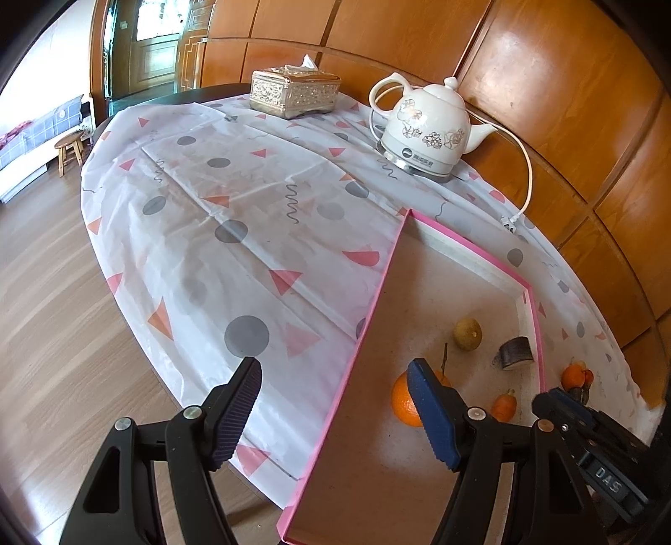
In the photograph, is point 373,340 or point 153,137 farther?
point 153,137

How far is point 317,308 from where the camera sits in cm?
19.2

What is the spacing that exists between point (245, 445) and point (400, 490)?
10.7cm

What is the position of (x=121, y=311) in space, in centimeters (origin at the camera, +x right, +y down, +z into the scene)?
(-18.6, 1.7, 17.0)

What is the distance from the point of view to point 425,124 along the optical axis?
0.330 metres

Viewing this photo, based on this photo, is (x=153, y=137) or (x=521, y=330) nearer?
(x=521, y=330)

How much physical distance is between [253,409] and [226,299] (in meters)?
0.080

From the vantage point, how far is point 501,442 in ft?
0.177

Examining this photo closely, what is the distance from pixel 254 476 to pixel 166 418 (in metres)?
0.079

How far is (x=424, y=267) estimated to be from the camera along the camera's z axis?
0.818 ft

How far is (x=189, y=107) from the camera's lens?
0.377m

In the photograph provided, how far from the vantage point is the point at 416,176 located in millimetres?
389

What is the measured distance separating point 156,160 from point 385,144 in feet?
1.225

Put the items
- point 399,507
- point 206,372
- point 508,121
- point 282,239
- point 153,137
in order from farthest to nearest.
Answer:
point 508,121 → point 153,137 → point 282,239 → point 206,372 → point 399,507

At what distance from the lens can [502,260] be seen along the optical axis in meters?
0.319

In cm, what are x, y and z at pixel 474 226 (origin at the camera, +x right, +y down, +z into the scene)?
(20.4, -9.6, 32.7)

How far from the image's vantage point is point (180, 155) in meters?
0.269

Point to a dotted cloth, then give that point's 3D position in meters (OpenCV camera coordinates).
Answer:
[234,217], at (-0.093, -0.070, 0.224)
